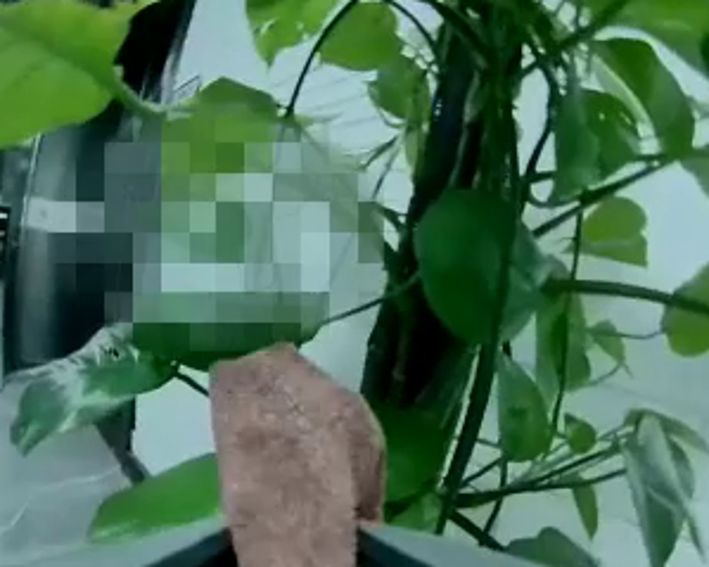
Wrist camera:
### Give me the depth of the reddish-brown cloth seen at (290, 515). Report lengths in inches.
Around 2.7 inches

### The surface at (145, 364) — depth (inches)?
Around 13.8 inches

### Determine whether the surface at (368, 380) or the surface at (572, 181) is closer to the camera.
The surface at (572, 181)

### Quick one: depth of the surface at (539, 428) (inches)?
Around 7.5 inches

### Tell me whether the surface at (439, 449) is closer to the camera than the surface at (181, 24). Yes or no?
Yes

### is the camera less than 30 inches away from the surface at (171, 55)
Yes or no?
No

